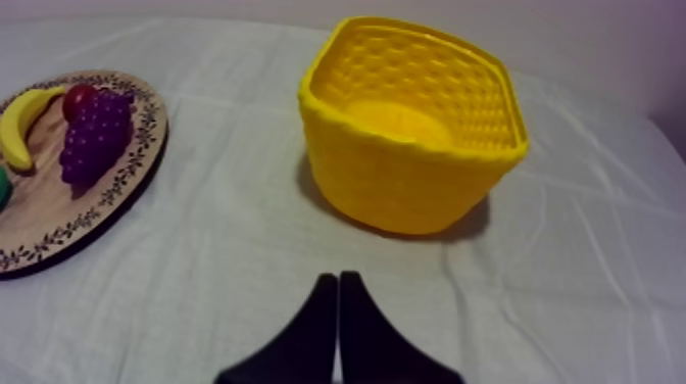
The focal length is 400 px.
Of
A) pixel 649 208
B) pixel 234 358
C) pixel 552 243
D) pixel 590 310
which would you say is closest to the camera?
pixel 234 358

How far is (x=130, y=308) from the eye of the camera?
244mm

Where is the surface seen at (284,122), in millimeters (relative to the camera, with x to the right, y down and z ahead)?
(-74, -76, 411)

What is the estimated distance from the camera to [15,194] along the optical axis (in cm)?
28.1

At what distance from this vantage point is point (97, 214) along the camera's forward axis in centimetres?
27.6

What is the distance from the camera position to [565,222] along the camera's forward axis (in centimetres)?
37.8

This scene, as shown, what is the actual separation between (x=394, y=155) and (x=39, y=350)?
29.1 centimetres

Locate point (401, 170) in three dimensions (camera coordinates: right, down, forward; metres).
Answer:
(0.032, -0.016, 0.265)

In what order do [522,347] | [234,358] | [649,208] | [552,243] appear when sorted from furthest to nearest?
1. [649,208]
2. [552,243]
3. [522,347]
4. [234,358]

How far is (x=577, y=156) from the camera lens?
467mm

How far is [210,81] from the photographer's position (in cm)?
44.3

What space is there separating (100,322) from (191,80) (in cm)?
31.2

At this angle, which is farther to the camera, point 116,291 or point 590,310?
point 590,310

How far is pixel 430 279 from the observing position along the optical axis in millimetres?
307

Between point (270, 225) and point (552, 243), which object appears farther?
point (552, 243)

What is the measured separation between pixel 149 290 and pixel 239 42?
1.282ft

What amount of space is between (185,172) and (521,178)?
1.140 ft

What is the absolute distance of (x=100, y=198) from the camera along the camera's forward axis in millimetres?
288

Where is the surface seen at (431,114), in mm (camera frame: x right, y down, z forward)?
(90, -92, 452)

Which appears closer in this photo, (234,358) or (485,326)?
(234,358)

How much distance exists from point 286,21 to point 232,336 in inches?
19.56

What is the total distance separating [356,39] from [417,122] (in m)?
0.119

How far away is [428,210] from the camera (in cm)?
29.9
